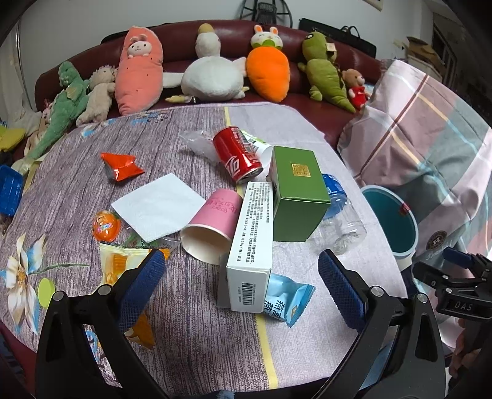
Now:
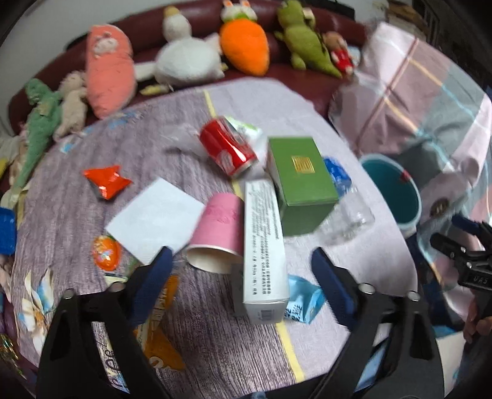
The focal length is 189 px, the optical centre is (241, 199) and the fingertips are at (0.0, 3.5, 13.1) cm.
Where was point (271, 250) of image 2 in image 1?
[260, 230]
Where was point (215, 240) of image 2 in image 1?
[211, 223]
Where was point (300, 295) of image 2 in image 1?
[285, 293]
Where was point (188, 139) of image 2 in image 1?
[203, 143]
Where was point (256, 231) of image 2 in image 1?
[250, 215]
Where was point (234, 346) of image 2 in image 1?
[210, 336]
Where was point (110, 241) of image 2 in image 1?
[112, 217]
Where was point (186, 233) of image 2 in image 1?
[185, 220]
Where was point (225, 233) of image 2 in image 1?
[221, 219]
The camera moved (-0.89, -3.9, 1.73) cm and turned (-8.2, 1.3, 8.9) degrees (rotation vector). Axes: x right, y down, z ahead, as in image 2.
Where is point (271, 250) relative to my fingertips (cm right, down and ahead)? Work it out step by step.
Match in image 1: (260, 230)
Lens distortion: small
Corrected for the turn = (260, 230) rotated by (8.2, -1.3, -8.9) degrees = (258, 200)
Disparity in y = 200 - 250 = -50 px
Pixels from centre = 200 - 199 = 1 px
Depth = (focal length * move down - pixels from centre * move ahead) / disparity = (189 * (-3.9) - 1 * 1.73) / (-50) = (-737.1 - 1.73) / (-50) = -738.83 / (-50) = 14.8 cm
Right of the camera: about 2.5 cm
Down from the camera: about 4.1 cm
From the fingertips = (right, down, depth) - fingertips = (2.5, 4.1, 14.8) - (0.0, 3.5, 13.1) = (2.5, 0.6, 1.7) cm
Is that point where the fingertips would close? maybe
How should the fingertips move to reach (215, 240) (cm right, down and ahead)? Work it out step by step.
Match in image 1: (211, 223)
Lens distortion: small
Corrected for the turn = (211, 223) rotated by (8.2, -1.3, -8.9) degrees = (209, 201)
Disparity in y = 201 - 240 = -39 px
Pixels from centre = 201 - 199 = 2 px
Depth = (focal length * move down - pixels from centre * move ahead) / disparity = (189 * (-3.9) - 2 * 1.73) / (-39) = (-737.1 - 3.46) / (-39) = -740.56 / (-39) = 19.0 cm
Right of the camera = (x - centre x) * depth / focal length = (215 - 241) * 19.0 / 189 = -2.6 cm
Down from the camera = (y - centre y) * depth / focal length = (240 - 199) * 19.0 / 189 = 4.1 cm
From the fingertips = (right, down, depth) - fingertips = (-2.6, 4.1, 19.0) - (0.0, 3.5, 13.1) = (-2.6, 0.6, 5.9) cm
Is that point where the fingertips would close? no
